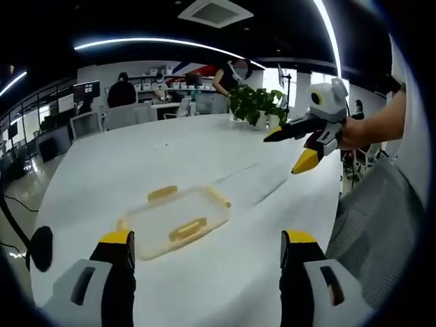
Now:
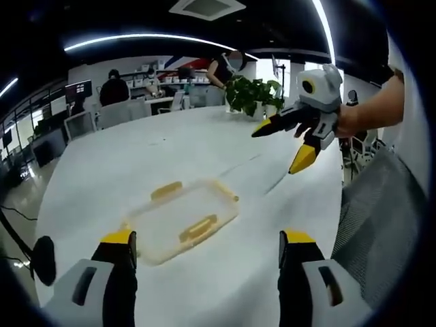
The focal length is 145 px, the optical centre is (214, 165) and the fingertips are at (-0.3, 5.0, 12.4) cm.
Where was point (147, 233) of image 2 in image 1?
[142, 232]
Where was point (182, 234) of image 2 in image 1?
[172, 233]
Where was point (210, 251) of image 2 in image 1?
[198, 251]
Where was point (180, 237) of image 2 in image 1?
[169, 236]
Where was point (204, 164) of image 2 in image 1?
[201, 170]
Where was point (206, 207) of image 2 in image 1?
[197, 211]
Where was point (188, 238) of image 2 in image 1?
[177, 237]
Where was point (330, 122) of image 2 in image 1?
[333, 130]
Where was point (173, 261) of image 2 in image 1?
[163, 259]
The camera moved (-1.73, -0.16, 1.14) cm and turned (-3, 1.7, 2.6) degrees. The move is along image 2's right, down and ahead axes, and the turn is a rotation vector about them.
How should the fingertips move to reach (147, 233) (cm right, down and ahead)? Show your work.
Same point in image 1: (142, 232)
Lens distortion: too large to triangulate
Estimated depth ≈ 18.6 cm
Right of the camera ≈ -10.1 cm
Down from the camera ≈ 10.5 cm
From the fingertips = (right, down, depth) − fingertips = (-10.1, 10.5, 18.6) − (-0.3, 5.0, 12.4) = (-9.8, 5.5, 6.2) cm
Between the fingers? no
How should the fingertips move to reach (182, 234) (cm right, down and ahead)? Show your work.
Same point in image 1: (172, 233)
Lens distortion: too large to triangulate
Estimated depth ≈ 16.2 cm
Right of the camera ≈ -3.9 cm
Down from the camera ≈ 8.5 cm
From the fingertips = (right, down, depth) − fingertips = (-3.9, 8.5, 16.2) − (-0.3, 5.0, 12.4) = (-3.6, 3.5, 3.8) cm
Between the fingers? no
